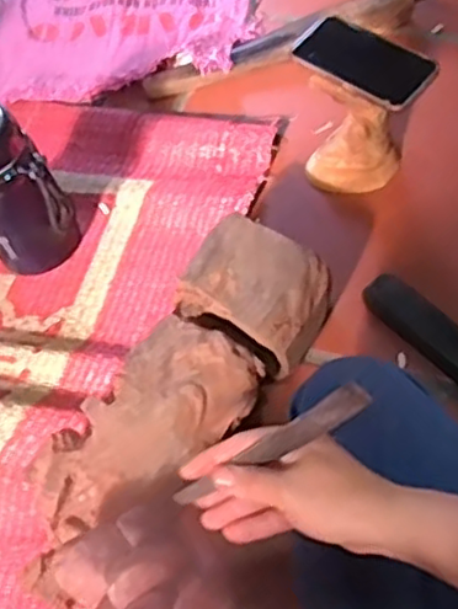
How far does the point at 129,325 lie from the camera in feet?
2.867

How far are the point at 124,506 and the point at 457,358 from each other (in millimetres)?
334

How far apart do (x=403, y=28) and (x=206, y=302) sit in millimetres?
514

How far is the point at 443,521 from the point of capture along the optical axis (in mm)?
464

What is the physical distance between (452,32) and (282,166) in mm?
307

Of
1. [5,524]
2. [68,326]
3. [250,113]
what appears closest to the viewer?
[5,524]

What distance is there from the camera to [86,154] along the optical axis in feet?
3.265

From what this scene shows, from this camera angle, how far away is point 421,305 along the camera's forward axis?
30.99 inches

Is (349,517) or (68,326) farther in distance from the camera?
(68,326)

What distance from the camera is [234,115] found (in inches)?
39.17

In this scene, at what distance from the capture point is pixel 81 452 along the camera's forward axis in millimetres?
716

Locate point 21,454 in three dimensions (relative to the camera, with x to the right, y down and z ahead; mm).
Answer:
(-198, 140, 793)

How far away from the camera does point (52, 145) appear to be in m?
1.018

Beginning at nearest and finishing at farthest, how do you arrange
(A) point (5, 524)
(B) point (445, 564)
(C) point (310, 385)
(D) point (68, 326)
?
(B) point (445, 564), (C) point (310, 385), (A) point (5, 524), (D) point (68, 326)

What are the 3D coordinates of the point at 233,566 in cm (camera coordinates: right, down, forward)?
(0.5, 20.3, 65.1)

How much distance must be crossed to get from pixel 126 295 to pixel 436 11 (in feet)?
1.890

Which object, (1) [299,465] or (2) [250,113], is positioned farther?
(2) [250,113]

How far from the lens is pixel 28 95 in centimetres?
106.5

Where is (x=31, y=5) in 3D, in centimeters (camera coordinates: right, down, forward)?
(-31.2, -47.0, 117.1)

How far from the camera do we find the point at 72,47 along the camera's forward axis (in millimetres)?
1103

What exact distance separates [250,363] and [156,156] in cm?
35.4

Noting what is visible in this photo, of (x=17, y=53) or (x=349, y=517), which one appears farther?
(x=17, y=53)

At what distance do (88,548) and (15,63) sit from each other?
742mm
